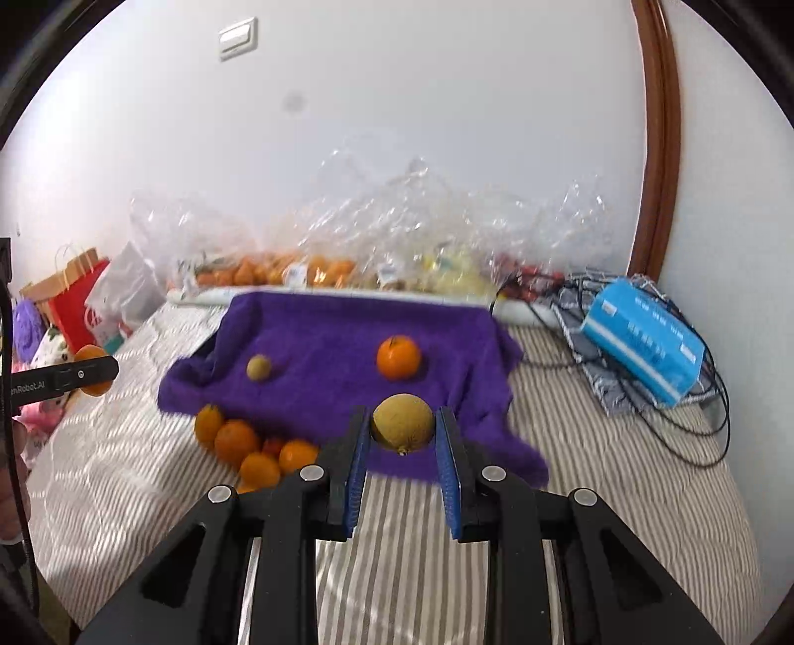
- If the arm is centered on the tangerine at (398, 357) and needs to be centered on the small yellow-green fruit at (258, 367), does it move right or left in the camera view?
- left
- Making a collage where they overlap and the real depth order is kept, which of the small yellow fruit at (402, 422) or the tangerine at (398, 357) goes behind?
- the tangerine
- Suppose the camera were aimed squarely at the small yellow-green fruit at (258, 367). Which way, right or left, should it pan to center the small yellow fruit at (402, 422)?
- right
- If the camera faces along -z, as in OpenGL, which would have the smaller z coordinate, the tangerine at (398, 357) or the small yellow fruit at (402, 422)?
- the tangerine
